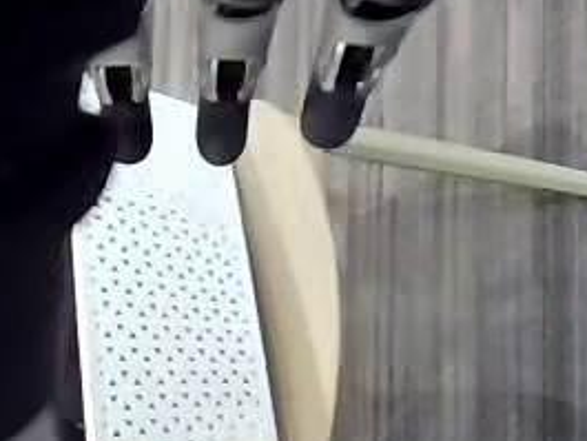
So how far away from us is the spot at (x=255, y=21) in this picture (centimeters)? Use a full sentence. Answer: The distance between the lens and the spot at (x=255, y=21) is 13.9 centimeters.
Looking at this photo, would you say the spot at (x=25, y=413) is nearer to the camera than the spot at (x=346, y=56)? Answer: Yes.
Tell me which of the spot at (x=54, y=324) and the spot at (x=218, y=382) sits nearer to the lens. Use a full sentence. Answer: Depth-wise, of the spot at (x=54, y=324) and the spot at (x=218, y=382), the nearer is the spot at (x=54, y=324).
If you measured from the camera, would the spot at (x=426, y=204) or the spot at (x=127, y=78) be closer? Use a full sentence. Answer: In the comparison between the spot at (x=426, y=204) and the spot at (x=127, y=78), the closer to the camera is the spot at (x=127, y=78).
